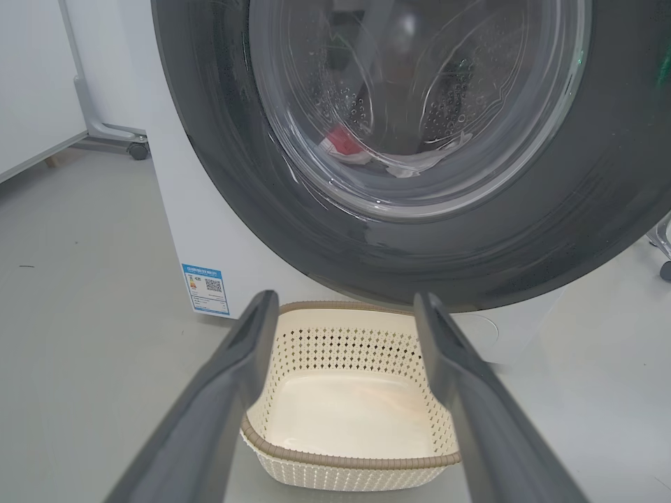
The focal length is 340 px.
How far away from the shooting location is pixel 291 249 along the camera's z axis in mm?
412

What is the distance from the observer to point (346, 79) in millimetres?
417

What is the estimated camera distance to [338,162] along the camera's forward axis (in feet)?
1.427

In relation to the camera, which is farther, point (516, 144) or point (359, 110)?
point (359, 110)

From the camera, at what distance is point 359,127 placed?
0.446 m

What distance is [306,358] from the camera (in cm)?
53.0

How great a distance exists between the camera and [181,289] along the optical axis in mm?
689

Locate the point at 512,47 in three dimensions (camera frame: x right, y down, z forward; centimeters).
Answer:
(17.5, -20.2, 33.3)

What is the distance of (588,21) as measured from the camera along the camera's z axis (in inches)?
10.88

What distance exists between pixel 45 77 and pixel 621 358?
5.116 ft

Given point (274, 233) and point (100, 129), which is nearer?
point (274, 233)

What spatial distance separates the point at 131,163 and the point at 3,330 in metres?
0.693

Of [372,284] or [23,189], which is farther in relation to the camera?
[23,189]

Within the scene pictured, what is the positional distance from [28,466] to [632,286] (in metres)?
1.239

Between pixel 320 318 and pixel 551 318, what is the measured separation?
0.531 metres

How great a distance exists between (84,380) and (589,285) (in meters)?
1.060

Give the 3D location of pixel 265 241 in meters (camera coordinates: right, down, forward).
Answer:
(-0.084, -0.012, 0.423)

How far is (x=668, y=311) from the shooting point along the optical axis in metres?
0.759

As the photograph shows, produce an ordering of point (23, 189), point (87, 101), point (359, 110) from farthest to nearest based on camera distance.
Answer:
1. point (87, 101)
2. point (23, 189)
3. point (359, 110)

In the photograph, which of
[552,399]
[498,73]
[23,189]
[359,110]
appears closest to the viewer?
[498,73]

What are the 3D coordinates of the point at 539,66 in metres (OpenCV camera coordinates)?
(0.200, -0.182, 0.328)

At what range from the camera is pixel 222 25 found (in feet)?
1.121

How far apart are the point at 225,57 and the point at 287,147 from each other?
105 millimetres
